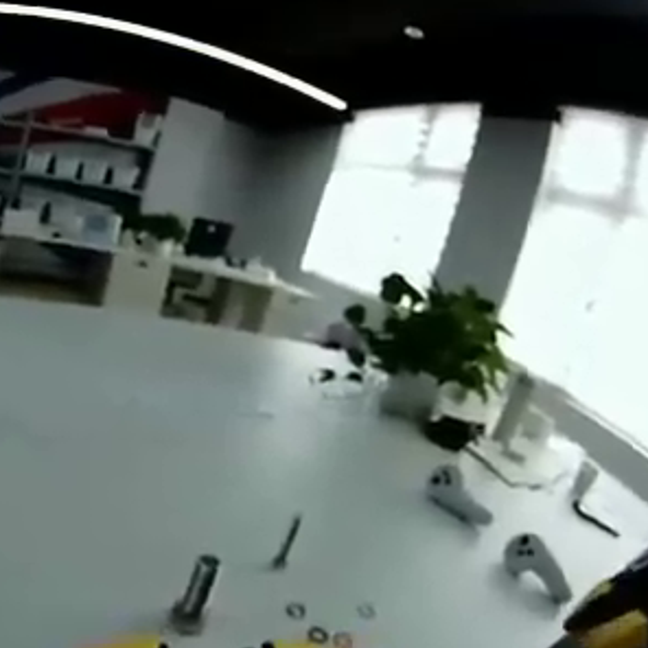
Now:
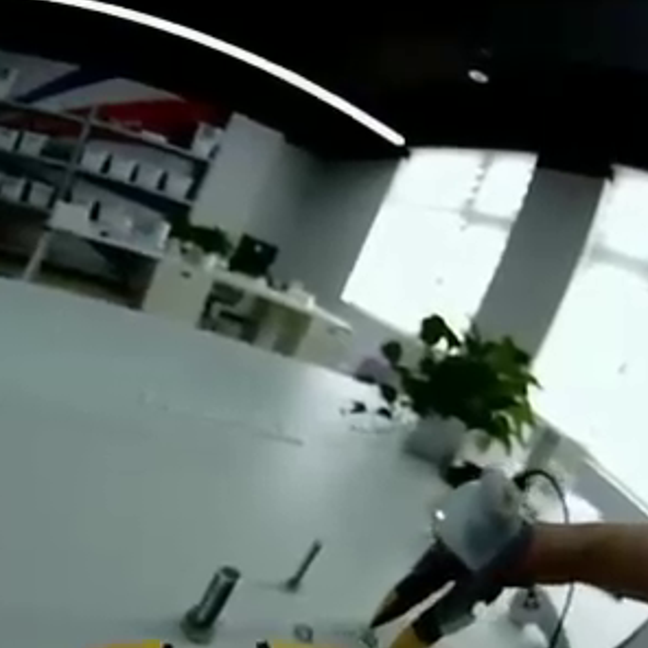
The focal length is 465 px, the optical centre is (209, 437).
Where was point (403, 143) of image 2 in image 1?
[346, 107]
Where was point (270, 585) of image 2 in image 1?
[255, 566]
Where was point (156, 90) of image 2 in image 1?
[92, 86]
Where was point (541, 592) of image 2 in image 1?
[534, 537]
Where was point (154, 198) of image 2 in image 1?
[102, 192]
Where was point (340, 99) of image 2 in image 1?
[278, 72]
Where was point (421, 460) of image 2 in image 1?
[397, 419]
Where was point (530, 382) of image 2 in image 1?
[498, 328]
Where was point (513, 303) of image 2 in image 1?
[472, 253]
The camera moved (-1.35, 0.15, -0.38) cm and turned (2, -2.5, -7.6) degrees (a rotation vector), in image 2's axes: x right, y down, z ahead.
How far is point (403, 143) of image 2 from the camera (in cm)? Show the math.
Match in image 1: (346, 107)
Lens distortion: too large to triangulate
Estimated depth ≈ 400.1 cm
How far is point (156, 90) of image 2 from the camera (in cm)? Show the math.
Match in image 1: (92, 86)
Lens distortion: too large to triangulate
Estimated depth ≈ 474.2 cm
